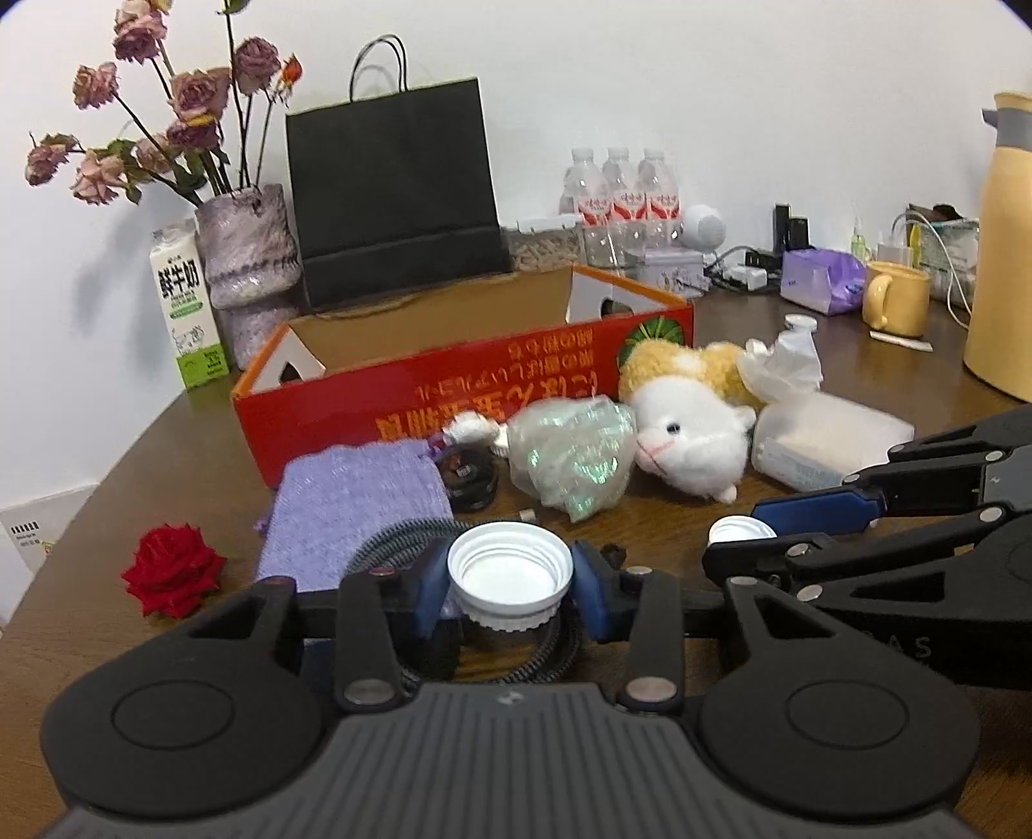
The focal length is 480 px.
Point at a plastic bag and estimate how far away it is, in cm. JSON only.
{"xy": [571, 450], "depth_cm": 22.1}
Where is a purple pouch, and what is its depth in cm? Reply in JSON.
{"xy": [822, 281], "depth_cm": 52.0}
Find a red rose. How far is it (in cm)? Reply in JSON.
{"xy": [177, 569], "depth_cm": 19.6}
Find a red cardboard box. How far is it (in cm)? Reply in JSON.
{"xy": [492, 344], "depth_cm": 28.8}
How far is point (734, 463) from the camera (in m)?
0.22
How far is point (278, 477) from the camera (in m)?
0.29
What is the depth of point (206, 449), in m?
0.39
